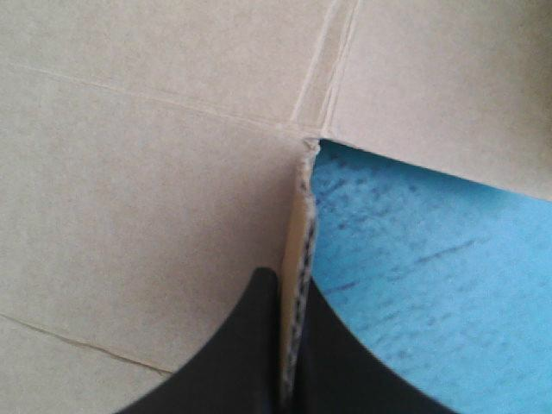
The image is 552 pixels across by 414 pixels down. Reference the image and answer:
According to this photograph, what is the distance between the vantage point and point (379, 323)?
18.9 cm

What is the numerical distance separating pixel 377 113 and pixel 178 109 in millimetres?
87

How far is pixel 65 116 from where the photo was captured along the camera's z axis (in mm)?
193

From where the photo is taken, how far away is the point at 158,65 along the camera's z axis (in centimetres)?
19.1

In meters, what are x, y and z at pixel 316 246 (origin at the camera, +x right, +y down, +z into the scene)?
(0.018, 0.026, 0.190)

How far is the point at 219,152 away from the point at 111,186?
50mm

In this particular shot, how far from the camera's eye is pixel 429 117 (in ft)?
0.61

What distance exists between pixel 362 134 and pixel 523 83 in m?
0.07

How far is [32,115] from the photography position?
0.635 feet

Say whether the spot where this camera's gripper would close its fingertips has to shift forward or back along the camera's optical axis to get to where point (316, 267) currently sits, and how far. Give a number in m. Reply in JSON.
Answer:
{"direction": "forward", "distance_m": 0.068}

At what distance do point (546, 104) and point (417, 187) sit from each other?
0.207ft

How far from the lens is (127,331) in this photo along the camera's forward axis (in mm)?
188

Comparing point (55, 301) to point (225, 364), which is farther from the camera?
point (55, 301)

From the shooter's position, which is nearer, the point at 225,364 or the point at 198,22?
the point at 225,364

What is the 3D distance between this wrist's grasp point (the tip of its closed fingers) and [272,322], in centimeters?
2.9

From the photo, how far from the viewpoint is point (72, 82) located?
7.60 inches

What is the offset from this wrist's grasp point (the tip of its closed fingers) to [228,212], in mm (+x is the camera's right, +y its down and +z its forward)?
(-22, -21, 64)

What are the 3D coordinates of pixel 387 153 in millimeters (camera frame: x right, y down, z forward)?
(49, -14, 187)

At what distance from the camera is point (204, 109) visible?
0.19 metres

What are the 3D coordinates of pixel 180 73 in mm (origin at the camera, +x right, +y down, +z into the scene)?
(-42, -50, 190)

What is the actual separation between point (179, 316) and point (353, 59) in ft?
0.45

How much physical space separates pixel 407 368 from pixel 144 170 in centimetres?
14.5

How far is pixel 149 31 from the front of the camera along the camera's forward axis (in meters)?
0.19

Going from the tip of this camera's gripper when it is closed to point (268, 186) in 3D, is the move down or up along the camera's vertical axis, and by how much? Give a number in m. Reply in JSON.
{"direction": "up", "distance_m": 0.032}

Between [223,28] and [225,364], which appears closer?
[225,364]
